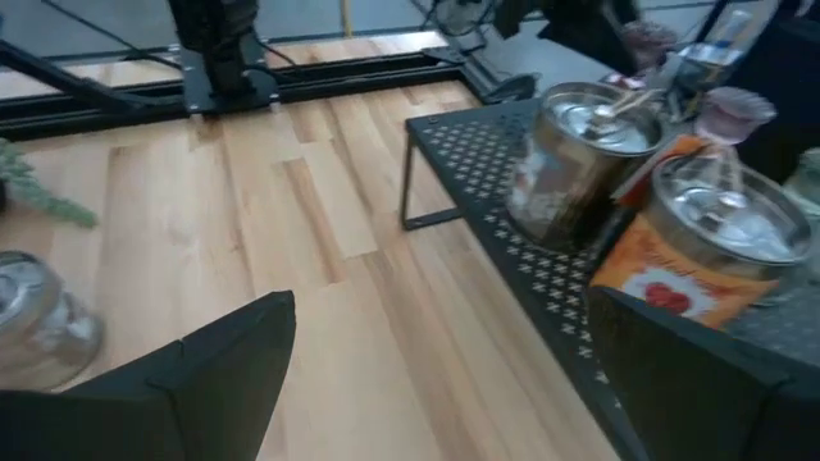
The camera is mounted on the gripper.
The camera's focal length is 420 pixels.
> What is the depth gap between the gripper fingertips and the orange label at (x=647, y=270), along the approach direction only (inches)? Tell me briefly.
The orange label at (x=647, y=270): 3.9 inches.
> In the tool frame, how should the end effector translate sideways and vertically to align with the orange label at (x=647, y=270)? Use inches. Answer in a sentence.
In the gripper's frame, pointing the fingers straight at the orange label at (x=647, y=270) calls for a shift of 4.5 inches to the right and 1.5 inches down.
